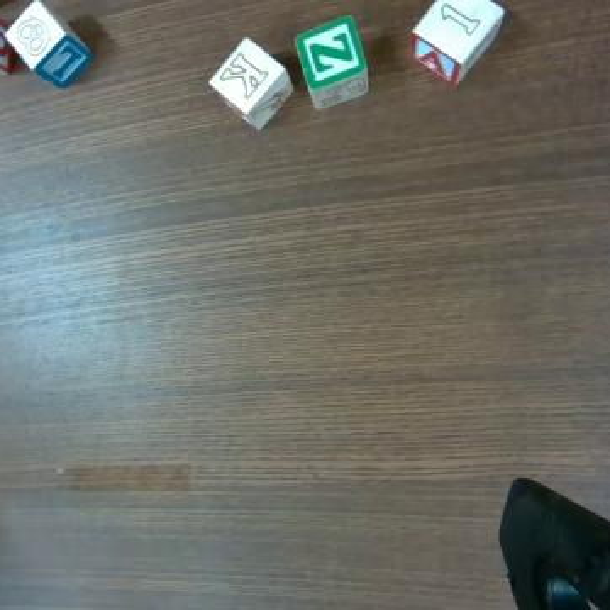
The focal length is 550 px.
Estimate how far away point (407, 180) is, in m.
0.290
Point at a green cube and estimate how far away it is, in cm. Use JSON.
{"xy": [331, 44], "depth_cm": 26.9}
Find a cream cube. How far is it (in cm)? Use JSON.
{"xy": [251, 82], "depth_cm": 28.0}
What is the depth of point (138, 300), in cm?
33.0
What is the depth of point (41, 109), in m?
0.345
